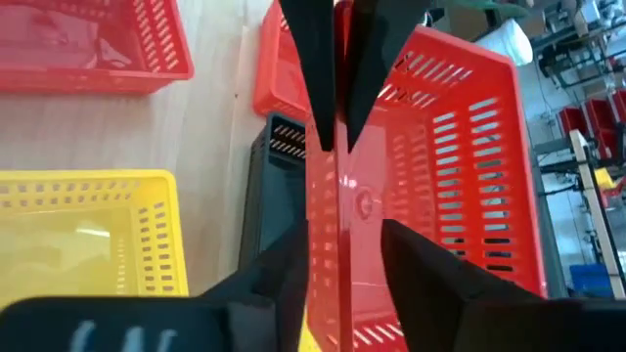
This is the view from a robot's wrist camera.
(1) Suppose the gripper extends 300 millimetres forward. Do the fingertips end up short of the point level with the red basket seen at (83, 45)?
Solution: no
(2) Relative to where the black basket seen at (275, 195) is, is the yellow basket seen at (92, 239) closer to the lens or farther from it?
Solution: closer
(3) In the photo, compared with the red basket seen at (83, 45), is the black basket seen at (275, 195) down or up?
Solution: down
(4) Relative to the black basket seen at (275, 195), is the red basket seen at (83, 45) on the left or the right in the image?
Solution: left
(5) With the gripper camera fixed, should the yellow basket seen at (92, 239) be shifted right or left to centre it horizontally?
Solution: right
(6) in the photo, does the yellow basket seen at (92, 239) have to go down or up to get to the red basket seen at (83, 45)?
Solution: up
